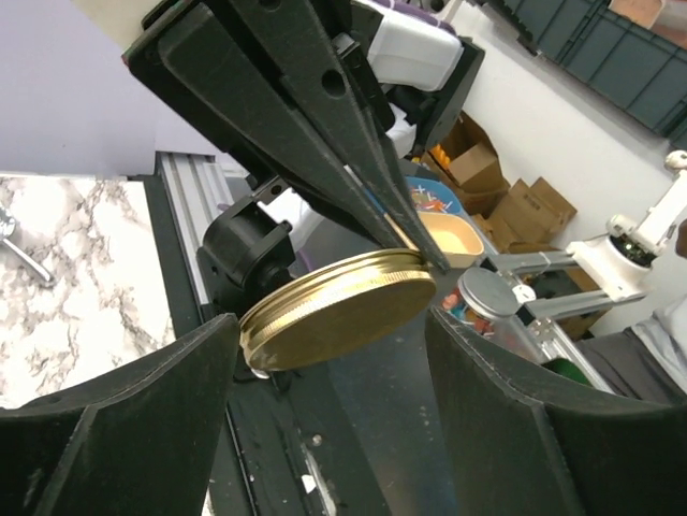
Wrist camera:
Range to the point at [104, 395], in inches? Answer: about 3.0 in
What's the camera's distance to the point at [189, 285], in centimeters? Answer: about 52.1 cm
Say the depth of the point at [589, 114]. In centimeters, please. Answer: about 214.4 cm
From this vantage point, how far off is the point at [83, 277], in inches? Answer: about 18.4 in
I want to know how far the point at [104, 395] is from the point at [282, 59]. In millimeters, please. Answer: about 111 mm
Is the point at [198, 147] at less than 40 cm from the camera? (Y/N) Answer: N
